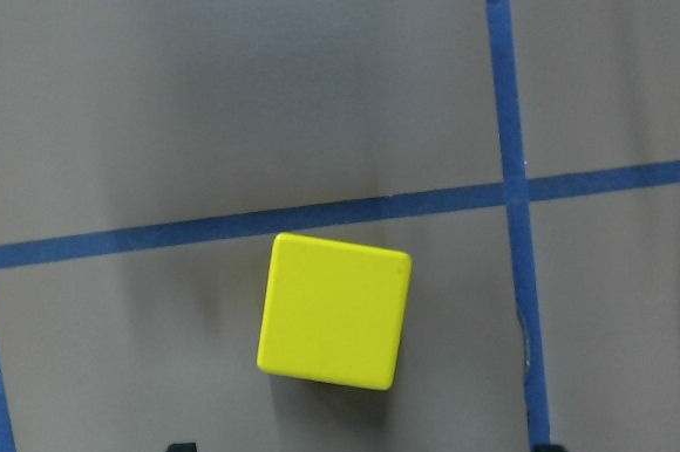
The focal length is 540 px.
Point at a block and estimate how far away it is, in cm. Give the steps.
Position in the image: (334, 305)
Endpoints: (265, 301), (403, 323)
Span in the image = √((403 - 265)² + (323 - 301)²) = 140 px
Physical span ≈ 4.9 cm
Distance = focal length · physical span / span in the image = 540 · 4.9 / 140 = 18.9 cm
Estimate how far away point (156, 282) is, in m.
0.234
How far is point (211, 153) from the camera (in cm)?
23.1
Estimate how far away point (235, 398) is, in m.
0.238
